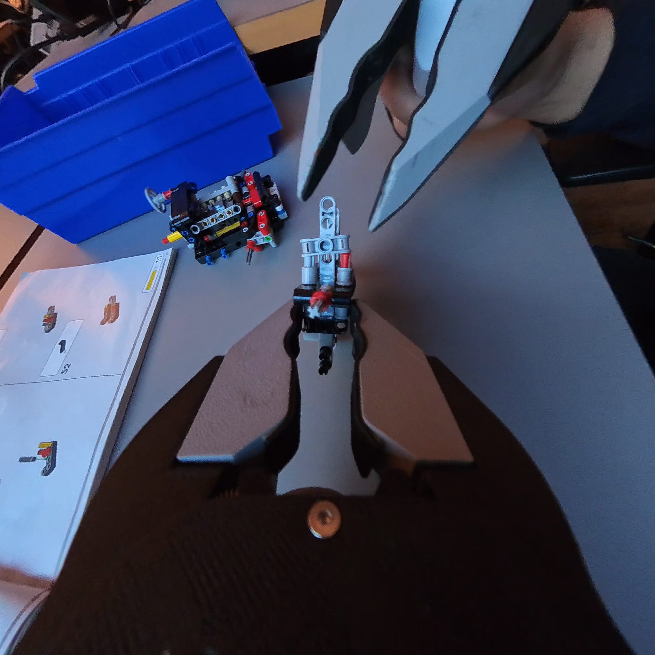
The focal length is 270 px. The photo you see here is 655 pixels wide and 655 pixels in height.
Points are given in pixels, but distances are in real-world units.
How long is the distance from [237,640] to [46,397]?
0.29 m

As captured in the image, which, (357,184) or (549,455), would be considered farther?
(357,184)

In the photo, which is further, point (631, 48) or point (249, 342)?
point (631, 48)

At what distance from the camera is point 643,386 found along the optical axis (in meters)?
0.14

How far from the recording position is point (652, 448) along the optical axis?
132 millimetres

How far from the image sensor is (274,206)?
0.25 meters

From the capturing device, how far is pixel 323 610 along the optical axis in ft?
0.13

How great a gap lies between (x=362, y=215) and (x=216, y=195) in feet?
0.45

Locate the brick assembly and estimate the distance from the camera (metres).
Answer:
(324,283), 0.133 metres

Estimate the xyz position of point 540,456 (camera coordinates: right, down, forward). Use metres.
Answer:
(0.109, 0.066, 0.141)

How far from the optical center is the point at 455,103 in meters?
0.11

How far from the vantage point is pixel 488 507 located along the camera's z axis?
55mm

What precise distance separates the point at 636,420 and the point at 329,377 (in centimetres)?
16.2

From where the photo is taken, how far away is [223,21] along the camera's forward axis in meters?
0.35

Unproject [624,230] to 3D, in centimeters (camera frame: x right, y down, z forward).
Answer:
(98.4, -32.3, 91.1)

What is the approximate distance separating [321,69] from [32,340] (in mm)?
337

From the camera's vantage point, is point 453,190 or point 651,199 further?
point 651,199

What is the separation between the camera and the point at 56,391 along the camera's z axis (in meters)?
0.23
